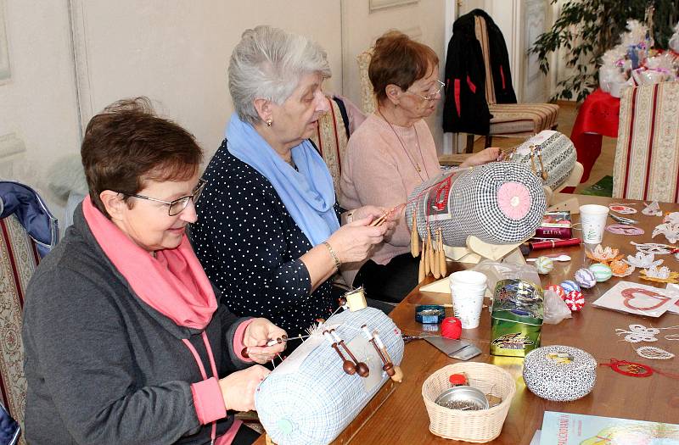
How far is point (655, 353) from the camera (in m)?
1.686
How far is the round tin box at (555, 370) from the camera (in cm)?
149.4
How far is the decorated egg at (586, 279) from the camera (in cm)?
202.3
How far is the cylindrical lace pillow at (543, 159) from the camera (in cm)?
262.7
